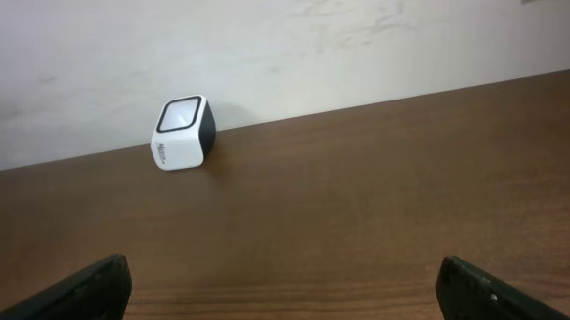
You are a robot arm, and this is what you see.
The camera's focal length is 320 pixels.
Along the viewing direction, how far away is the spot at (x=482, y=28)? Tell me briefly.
538 mm.

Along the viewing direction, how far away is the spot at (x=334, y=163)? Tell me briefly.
462 mm.

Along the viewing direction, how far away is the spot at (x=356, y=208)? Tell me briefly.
370 mm.

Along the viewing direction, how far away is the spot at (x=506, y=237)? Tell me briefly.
292 mm.

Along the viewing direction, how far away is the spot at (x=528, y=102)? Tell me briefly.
490 mm.

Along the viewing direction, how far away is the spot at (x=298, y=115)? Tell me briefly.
641 mm.

